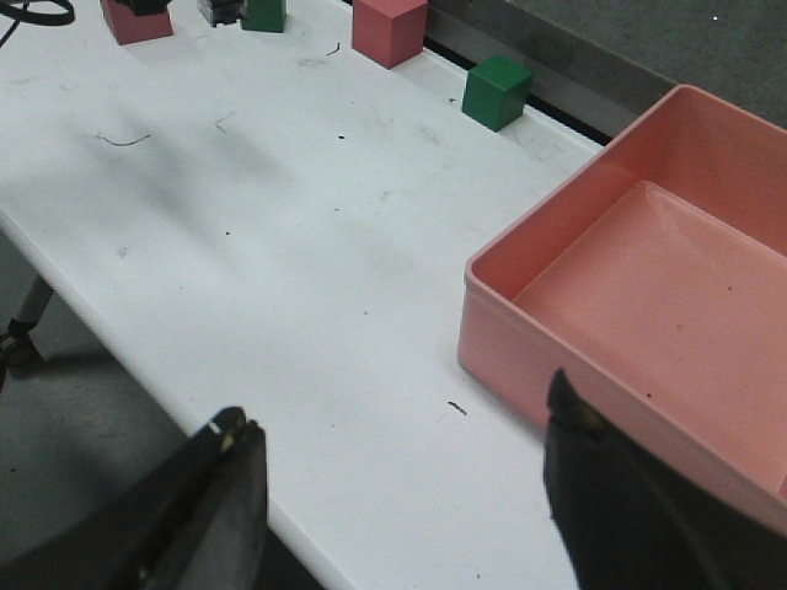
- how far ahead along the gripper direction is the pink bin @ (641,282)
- 37.9 cm
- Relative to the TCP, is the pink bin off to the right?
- yes
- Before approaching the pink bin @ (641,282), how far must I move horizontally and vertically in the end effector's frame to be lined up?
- 20.4 cm right; 10.8 cm down
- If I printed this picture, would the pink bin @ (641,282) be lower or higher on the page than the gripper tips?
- higher
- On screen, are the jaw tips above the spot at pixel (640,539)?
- yes
